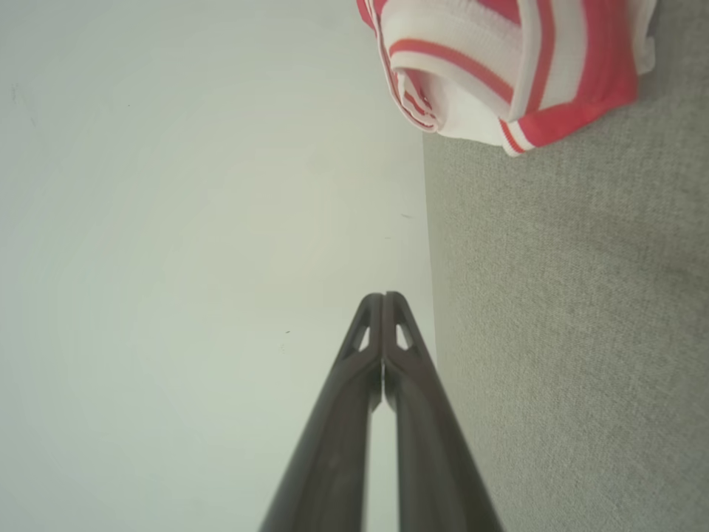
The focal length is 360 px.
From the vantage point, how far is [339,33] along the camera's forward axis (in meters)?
0.47

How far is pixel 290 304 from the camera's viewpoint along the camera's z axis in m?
0.59

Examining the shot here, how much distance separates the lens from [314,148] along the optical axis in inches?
20.48

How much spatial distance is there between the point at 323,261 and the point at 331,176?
126mm

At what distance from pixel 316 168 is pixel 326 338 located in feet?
0.88

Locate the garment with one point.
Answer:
[507,67]

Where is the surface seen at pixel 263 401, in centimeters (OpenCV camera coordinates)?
(-15.6, 23.3, 62.8)

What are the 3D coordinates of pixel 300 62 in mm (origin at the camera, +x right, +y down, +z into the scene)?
(-67, -255, 486)

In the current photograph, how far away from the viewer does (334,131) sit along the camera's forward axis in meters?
0.51

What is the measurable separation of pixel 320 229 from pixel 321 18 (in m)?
0.26

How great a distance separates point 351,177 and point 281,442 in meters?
0.47

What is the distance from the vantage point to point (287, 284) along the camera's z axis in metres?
0.58

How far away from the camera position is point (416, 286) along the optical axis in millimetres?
602

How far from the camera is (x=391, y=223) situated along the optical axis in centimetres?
56.3

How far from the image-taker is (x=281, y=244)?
1.841 ft
